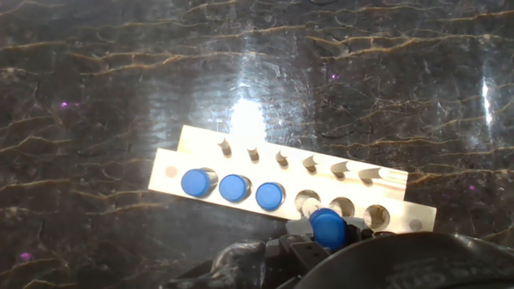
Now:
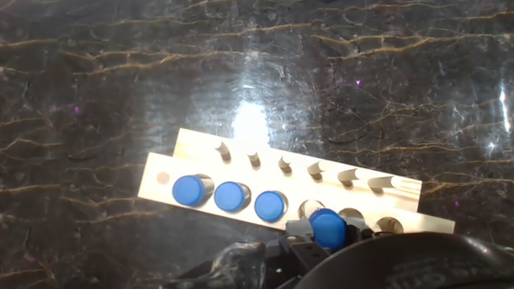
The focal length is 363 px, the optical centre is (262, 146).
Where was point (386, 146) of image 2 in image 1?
[375, 140]
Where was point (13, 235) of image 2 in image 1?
[27, 227]
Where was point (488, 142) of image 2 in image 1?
[470, 135]
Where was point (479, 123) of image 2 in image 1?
[461, 117]
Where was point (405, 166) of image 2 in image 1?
[393, 158]
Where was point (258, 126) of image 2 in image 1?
[255, 122]
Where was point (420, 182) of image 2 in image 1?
[406, 173]
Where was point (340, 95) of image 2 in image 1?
[332, 93]
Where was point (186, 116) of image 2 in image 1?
[189, 114]
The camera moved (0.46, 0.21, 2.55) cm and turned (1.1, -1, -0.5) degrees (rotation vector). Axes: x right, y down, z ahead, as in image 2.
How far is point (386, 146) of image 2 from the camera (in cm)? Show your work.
In image 1: (375, 140)
Lens distortion: small
Without the rotation = (375, 140) rotated by (-1.1, 1, 0.5) degrees = (382, 148)
Parallax in x = 382 - 386 = -4 px, too small to triangulate
Depth by eye ≈ 36.1 cm
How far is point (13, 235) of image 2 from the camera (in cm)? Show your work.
In image 1: (27, 227)
Lens distortion: small
Without the rotation = (27, 227) rotated by (-1.1, 1, 0.5) degrees = (34, 231)
Parallax in x = 34 - 13 = 21 px
Pixels from centre = 34 - 262 = -228 px
Depth = (focal length × move right - pixels from centre × move ahead) / parallax = (363 × 0.46 - (-228) × 2.55) / 21 = (166.98 - (-581.4)) / 21 = 748.38 / 21 = 35.6 cm
